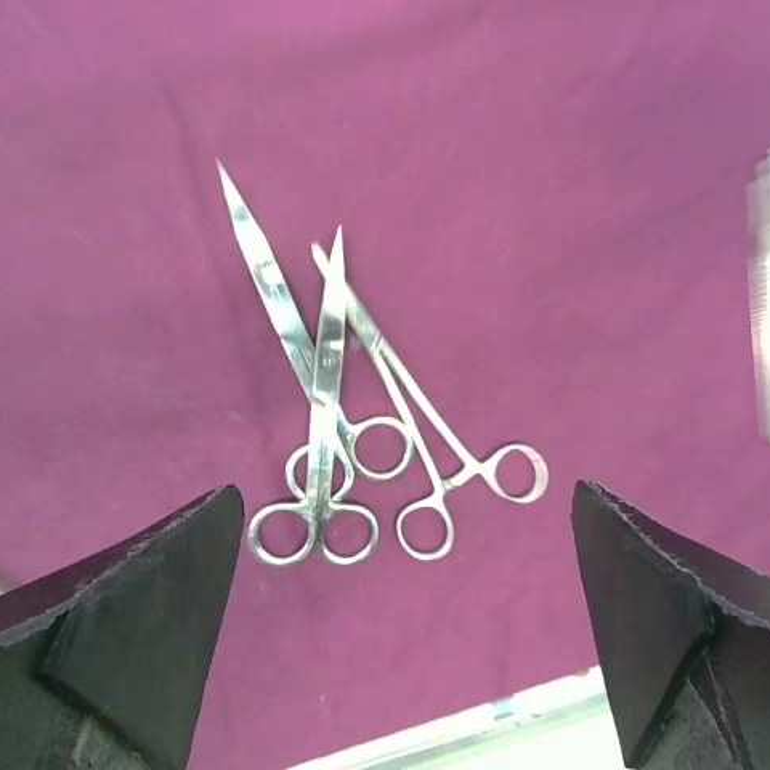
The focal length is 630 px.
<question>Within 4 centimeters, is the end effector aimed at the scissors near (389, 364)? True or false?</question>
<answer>False</answer>
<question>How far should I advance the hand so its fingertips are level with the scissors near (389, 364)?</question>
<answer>94 millimeters forward.</answer>
